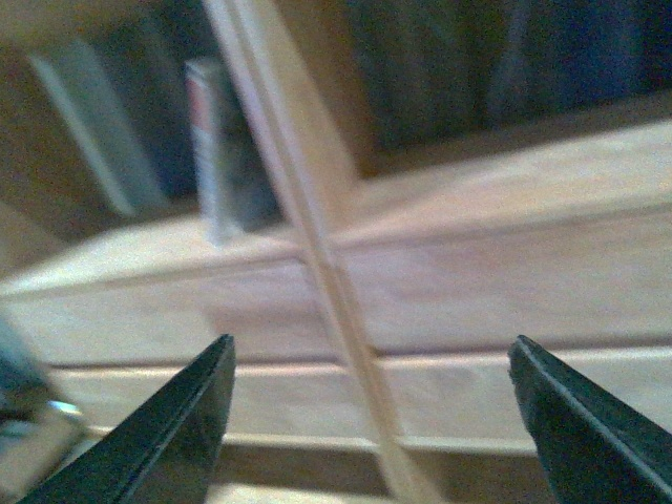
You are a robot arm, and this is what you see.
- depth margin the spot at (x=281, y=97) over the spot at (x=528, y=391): 275 millimeters.
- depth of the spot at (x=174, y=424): 70 millimeters.
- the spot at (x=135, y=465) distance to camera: 61 millimeters.
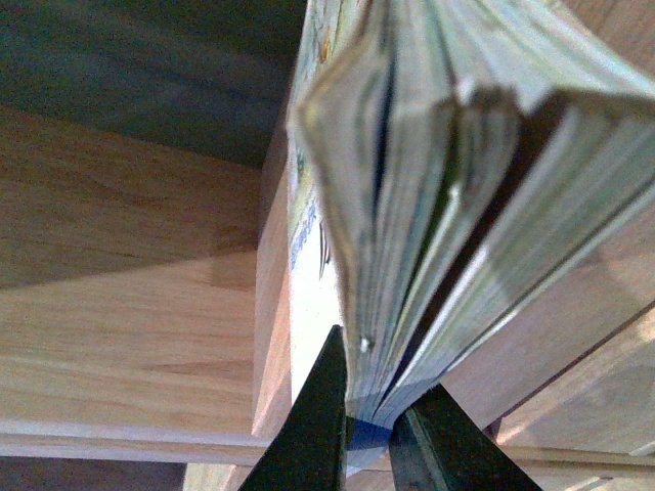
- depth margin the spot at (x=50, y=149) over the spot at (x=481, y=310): 293 millimeters.
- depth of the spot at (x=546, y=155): 64 millimeters.
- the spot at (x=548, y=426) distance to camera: 265 millimeters.
